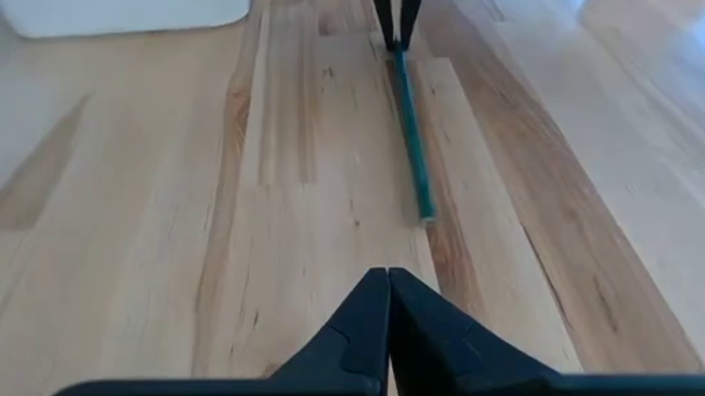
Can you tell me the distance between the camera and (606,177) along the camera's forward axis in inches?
8.74

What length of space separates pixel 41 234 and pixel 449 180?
196 millimetres

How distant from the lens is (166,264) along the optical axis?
0.190 m

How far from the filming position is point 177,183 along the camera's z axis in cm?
22.5

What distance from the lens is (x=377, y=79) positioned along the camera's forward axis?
0.941 ft

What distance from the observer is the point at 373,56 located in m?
0.307

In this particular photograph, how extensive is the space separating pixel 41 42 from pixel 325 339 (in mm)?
377

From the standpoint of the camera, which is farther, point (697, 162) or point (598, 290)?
point (697, 162)

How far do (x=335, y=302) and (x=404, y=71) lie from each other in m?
0.175

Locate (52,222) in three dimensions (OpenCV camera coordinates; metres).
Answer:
(-0.143, 0.012, 0.207)

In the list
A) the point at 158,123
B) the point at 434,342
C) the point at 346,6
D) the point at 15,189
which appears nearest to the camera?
the point at 434,342

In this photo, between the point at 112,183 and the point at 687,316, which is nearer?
the point at 687,316

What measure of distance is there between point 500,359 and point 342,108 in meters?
0.219

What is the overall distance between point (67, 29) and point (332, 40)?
7.85 inches

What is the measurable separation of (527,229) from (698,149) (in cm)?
11.9

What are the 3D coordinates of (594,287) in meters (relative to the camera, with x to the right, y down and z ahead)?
(0.099, 0.037, 0.179)

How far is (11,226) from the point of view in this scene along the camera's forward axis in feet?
0.677

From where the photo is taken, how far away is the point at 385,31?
0.304 m

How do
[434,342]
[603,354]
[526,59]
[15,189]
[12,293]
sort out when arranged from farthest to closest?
[526,59] → [15,189] → [12,293] → [603,354] → [434,342]

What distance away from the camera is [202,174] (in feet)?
0.750

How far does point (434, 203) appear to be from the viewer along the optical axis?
21.2 cm

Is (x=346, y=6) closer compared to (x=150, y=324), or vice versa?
(x=150, y=324)

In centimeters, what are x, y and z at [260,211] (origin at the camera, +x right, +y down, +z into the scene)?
(-4.4, 0.7, 21.0)
